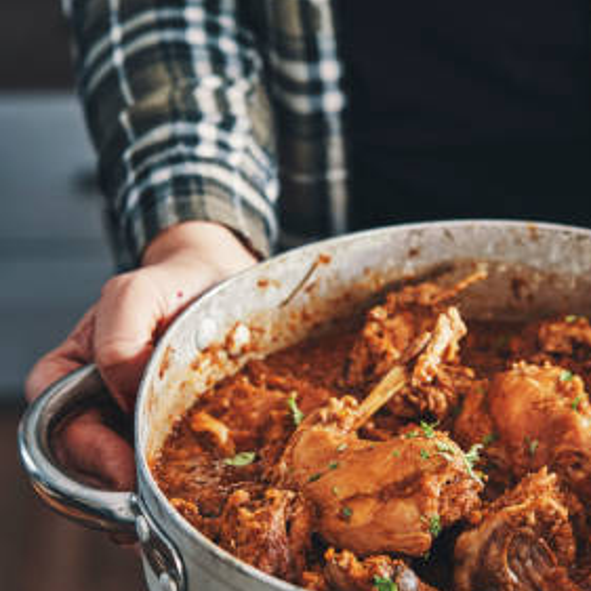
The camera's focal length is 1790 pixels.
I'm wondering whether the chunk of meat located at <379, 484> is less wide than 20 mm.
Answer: nope
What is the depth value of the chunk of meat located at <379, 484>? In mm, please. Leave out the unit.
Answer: 725
